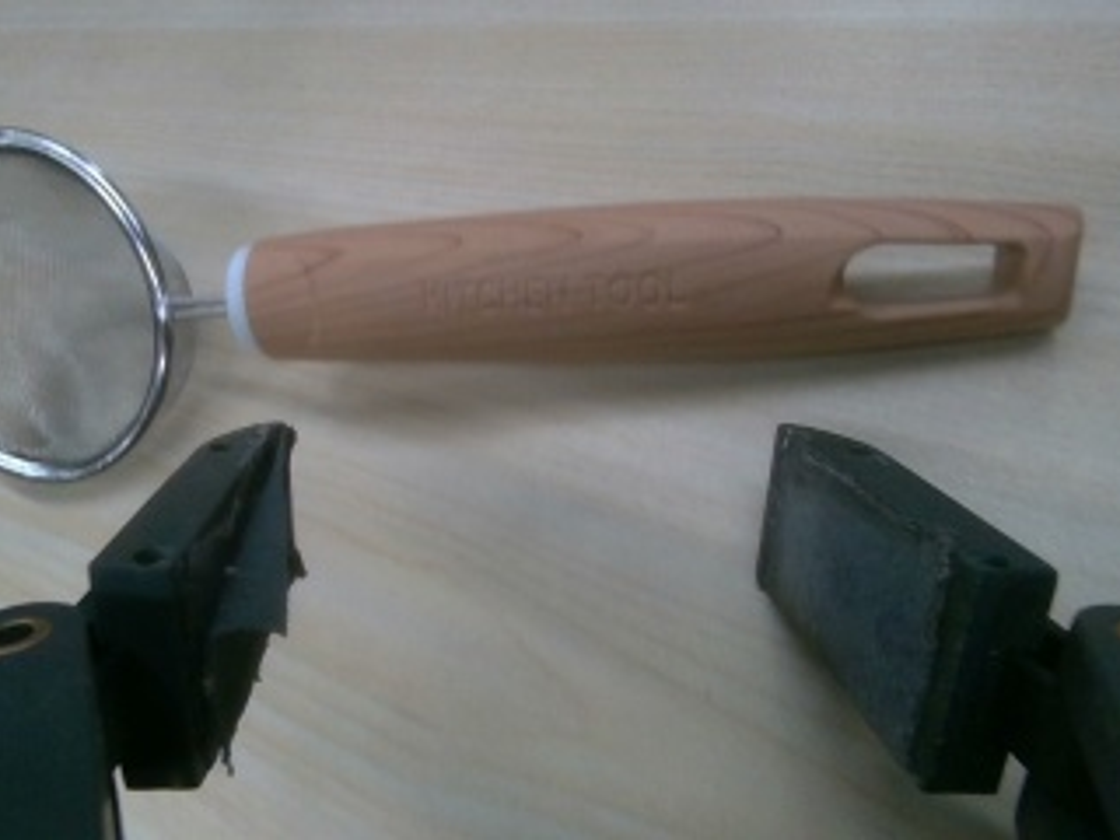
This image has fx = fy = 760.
1. When passing the wooden handle over to the strainer, does the object travel rightward in the photo?
A. yes B. no
B.
2. Scanning the image from left to right, is the strainer passed before the wooden handle?
A. no B. yes
B.
